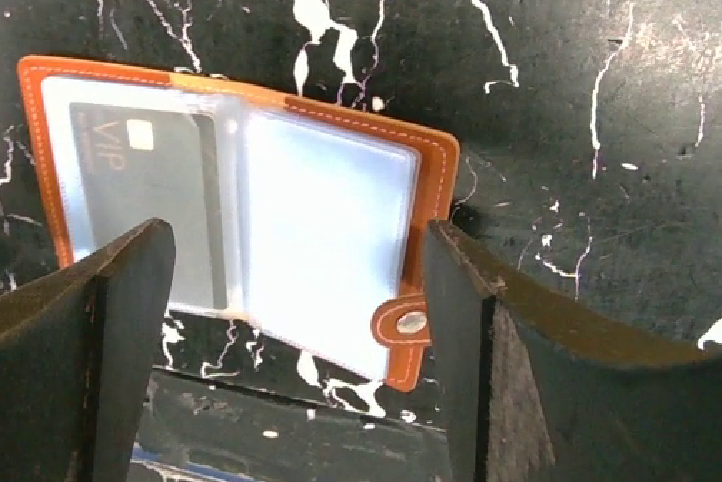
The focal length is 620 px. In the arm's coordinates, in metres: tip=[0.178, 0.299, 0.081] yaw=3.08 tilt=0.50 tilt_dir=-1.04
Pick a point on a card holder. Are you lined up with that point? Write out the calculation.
Card holder: pixel (296, 186)
Where the gripper would land: (342, 153)
Gap right in the picture ≈ -0.015 m
Gap up in the picture ≈ -0.015 m
Picture right, in the arm's axes = (cos(yaw), sin(yaw)) = (cos(3.08), sin(3.08)) = (-0.998, 0.062)
Picture up, in the arm's axes = (-sin(yaw), cos(yaw)) = (-0.062, -0.998)
Move = gap right · picture right + gap up · picture up = -0.015 · (-0.998, 0.062) + (-0.015) · (-0.062, -0.998) = (0.016, 0.014) m
New position = tip + move = (0.178, 0.299) + (0.016, 0.014) = (0.194, 0.313) m
Length of the move = √(0.016² + 0.014²) = 0.021 m
Lined up (within 0.02 m)? 0.021 ≥ 0.02, so no
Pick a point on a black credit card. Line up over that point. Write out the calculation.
Black credit card: pixel (145, 148)
Where the gripper would land: (342, 153)
Gap right in the picture ≈ -0.072 m
Gap up in the picture ≈ -0.010 m
Picture right, in the arm's axes = (cos(yaw), sin(yaw)) = (cos(3.08), sin(3.08)) = (-0.998, 0.062)
Picture up, in the arm's axes = (-sin(yaw), cos(yaw)) = (-0.062, -0.998)
Move = gap right · picture right + gap up · picture up = -0.072 · (-0.998, 0.062) + (-0.010) · (-0.062, -0.998) = (0.072, 0.006) m
New position = tip + move = (0.178, 0.299) + (0.072, 0.006) = (0.250, 0.305) m
Length of the move = √(0.072² + 0.006²) = 0.072 m
Lined up before the move (within 0.02 m)? 0.072 ≥ 0.02, so no
